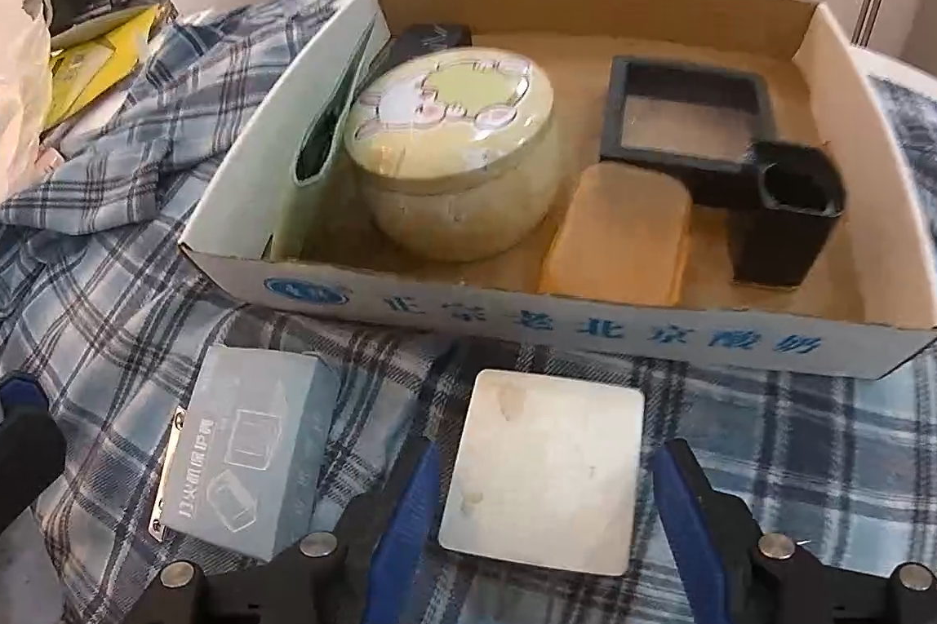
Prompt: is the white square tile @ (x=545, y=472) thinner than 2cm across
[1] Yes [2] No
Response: [2]

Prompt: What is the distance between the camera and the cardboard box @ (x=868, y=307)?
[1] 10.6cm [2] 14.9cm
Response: [2]

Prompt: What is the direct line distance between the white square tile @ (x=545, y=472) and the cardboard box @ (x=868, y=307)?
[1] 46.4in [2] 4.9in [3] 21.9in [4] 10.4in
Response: [2]

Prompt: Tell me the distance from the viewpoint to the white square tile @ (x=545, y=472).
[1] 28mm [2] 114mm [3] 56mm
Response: [2]

